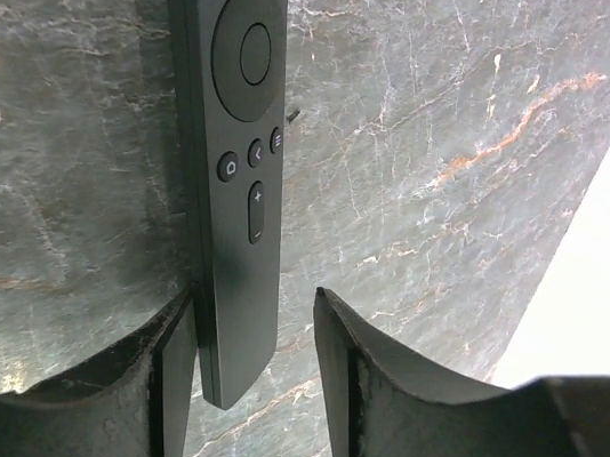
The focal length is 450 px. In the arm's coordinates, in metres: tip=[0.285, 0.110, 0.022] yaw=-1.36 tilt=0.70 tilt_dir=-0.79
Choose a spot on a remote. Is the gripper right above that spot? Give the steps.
Remote: pixel (225, 11)
Where the gripper would land: (252, 297)
Gap right in the image ≈ -0.010 m
Gap up in the image ≈ 0.086 m
Image right, in the arm's axes = (cos(yaw), sin(yaw)) = (cos(-1.36), sin(-1.36)) = (0.209, -0.978)
Image up, in the arm's axes = (-sin(yaw), cos(yaw)) = (0.978, 0.209)
Move = gap right · image right + gap up · image up = -0.010 · (0.209, -0.978) + 0.086 · (0.978, 0.209) = (0.082, 0.028) m
New position = tip + move = (0.285, 0.110) + (0.082, 0.028) = (0.367, 0.138) m
Length of the move = √(0.082² + 0.028²) = 0.087 m
Lined up (within 0.02 m)? 0.087 ≥ 0.02, so no
